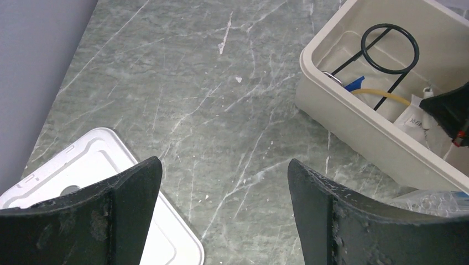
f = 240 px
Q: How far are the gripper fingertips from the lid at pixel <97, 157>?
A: 0.328m.
